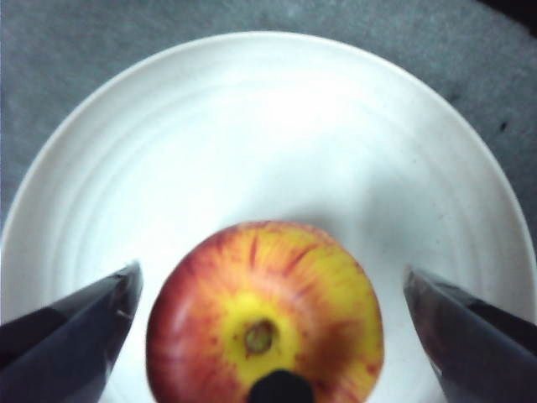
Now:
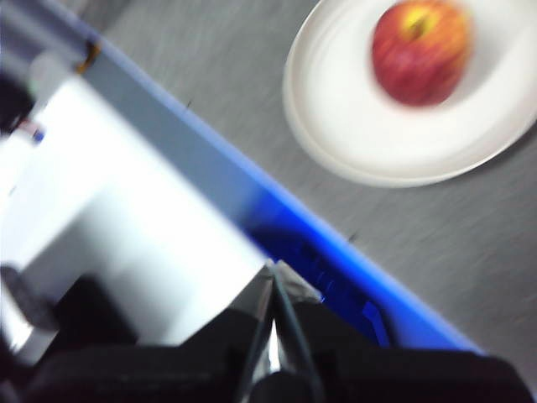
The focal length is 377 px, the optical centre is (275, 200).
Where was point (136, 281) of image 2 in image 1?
out of view
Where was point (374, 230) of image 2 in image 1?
out of view
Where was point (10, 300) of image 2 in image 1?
out of view
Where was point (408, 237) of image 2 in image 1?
out of view
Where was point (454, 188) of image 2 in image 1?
out of view
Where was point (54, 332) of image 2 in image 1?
out of view
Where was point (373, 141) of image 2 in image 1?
out of view
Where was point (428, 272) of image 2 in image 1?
out of view
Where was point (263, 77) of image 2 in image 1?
out of view
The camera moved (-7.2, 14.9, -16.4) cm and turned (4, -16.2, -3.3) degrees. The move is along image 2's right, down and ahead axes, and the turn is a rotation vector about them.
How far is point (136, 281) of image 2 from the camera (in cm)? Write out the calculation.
Same point in image 1: out of view, so can't triangulate
Depth ≈ 36.0 cm
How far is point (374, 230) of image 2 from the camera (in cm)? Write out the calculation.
Same point in image 1: out of view, so can't triangulate
Depth ≈ 30.2 cm
